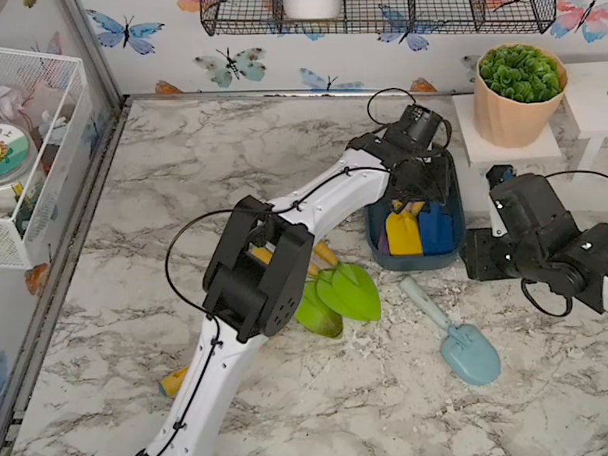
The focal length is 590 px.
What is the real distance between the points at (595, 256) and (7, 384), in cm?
89.0
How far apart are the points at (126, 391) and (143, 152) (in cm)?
45.8
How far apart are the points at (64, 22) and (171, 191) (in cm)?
36.6
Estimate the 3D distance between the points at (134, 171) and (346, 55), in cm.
46.9
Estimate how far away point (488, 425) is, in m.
0.830
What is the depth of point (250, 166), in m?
1.121
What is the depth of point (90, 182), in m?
1.159
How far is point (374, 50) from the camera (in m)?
1.189
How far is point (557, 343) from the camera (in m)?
0.903
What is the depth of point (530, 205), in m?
0.634
